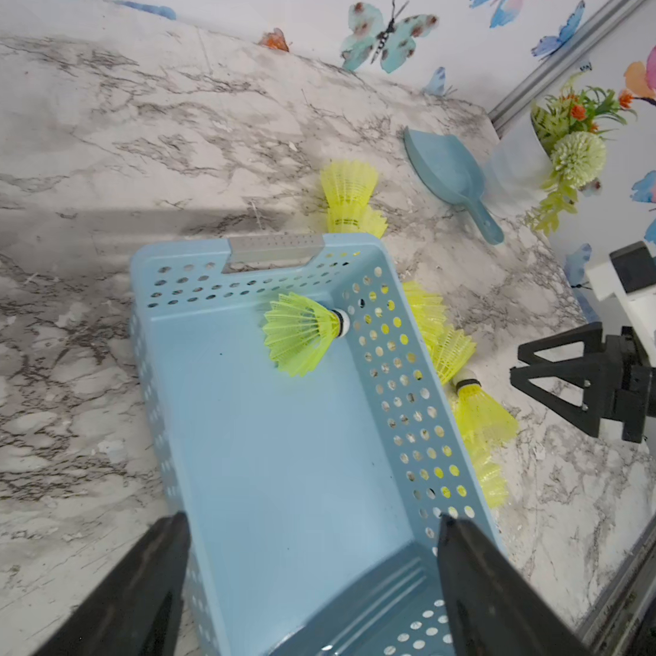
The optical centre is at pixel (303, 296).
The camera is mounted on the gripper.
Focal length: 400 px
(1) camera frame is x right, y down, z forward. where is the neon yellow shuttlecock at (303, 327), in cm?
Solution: (-0.6, 1.5, 33.4)
